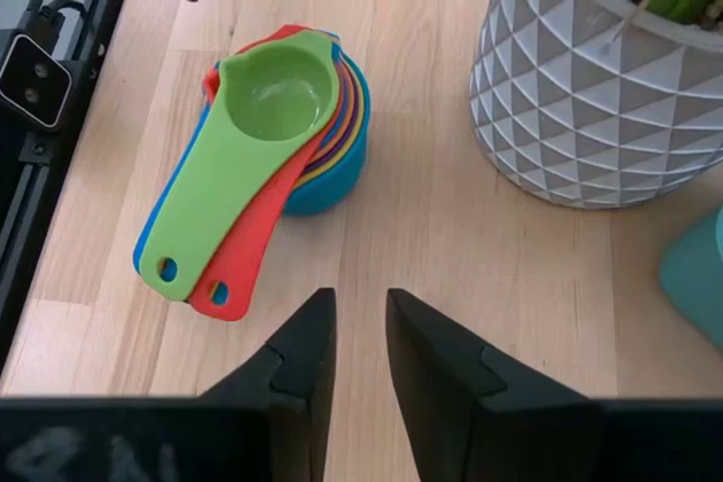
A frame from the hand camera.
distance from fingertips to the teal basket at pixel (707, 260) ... 6.2 inches
